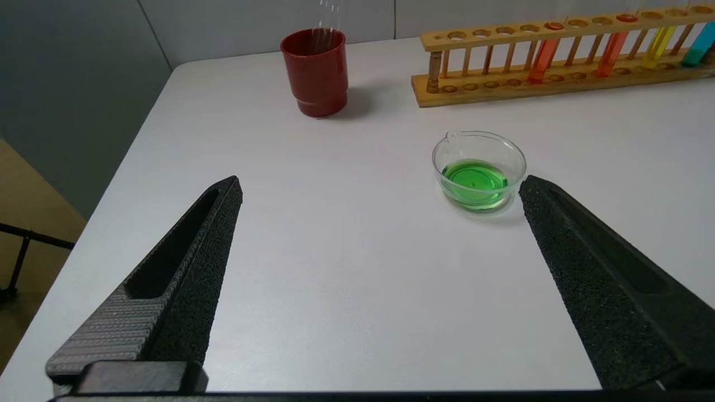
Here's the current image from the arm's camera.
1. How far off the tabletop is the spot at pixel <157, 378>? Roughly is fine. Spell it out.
Nine inches
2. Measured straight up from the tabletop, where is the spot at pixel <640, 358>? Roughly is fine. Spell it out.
Eight inches
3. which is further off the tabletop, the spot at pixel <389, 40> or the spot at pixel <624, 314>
The spot at pixel <624, 314>
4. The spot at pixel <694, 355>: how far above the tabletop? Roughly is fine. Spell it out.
Eight inches
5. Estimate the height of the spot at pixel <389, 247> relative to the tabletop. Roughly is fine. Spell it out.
Zero inches
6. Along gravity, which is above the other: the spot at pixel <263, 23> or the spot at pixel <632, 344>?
The spot at pixel <632, 344>
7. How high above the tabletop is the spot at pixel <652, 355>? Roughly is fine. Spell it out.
Eight inches
